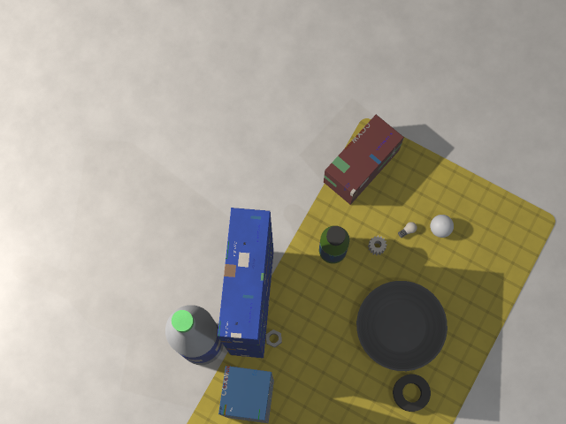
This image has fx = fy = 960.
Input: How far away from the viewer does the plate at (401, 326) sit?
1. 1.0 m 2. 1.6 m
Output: 2. 1.6 m
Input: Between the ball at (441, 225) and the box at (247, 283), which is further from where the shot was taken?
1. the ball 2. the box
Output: 1. the ball
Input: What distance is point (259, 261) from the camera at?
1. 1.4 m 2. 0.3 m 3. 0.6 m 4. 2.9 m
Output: 1. 1.4 m
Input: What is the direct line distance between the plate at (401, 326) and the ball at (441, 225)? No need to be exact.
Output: 0.2 m
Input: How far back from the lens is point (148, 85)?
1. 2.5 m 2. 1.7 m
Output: 2. 1.7 m
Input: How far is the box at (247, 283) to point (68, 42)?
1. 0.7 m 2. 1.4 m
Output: 1. 0.7 m
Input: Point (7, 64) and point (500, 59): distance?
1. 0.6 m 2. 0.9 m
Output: 2. 0.9 m
